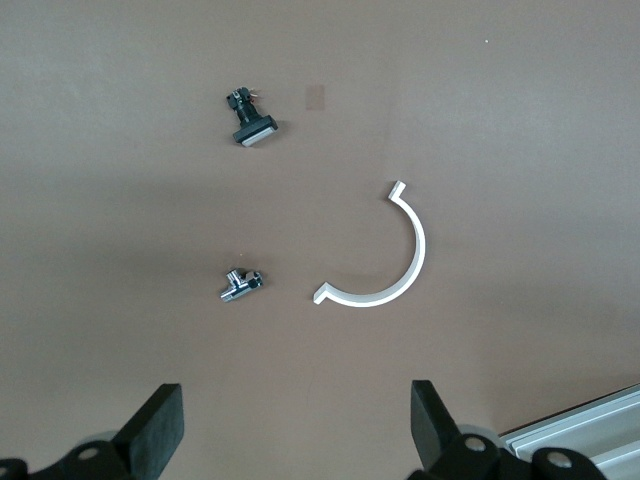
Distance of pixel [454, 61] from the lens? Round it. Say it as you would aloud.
forty-six centimetres

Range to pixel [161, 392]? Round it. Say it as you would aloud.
fourteen centimetres

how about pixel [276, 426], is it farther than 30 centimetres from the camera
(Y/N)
Y

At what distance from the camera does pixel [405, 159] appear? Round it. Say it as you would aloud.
forty-nine centimetres

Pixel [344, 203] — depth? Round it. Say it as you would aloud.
fifty-one centimetres

